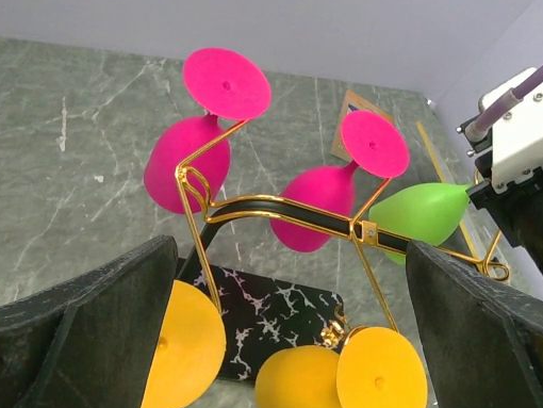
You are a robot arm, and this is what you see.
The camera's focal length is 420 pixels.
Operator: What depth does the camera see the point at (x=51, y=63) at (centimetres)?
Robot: Approximately 67.5 centimetres.
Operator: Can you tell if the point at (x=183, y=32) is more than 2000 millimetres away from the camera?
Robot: no
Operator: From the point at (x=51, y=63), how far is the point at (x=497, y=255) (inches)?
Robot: My estimate is 35.3 inches.
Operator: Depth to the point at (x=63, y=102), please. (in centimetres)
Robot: The camera is 64.4 centimetres from the point at (x=63, y=102).
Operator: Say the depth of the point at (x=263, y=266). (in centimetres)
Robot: Close to 62.0 centimetres.
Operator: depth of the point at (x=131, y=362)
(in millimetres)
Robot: It's about 113 millimetres away.
